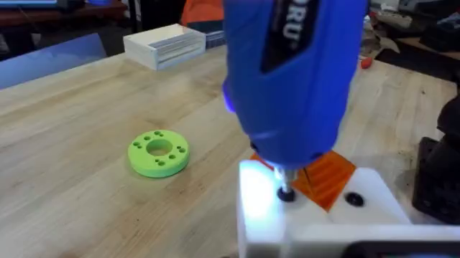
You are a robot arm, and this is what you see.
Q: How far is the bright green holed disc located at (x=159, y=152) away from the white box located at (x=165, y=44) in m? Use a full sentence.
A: The bright green holed disc and the white box are 0.346 m apart.
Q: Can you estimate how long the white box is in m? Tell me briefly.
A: Physically, the white box is about 0.215 m in length.
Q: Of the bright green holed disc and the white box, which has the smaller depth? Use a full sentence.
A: Comparing the bright green holed disc with the white box, the nearer to the camera is the bright green holed disc.
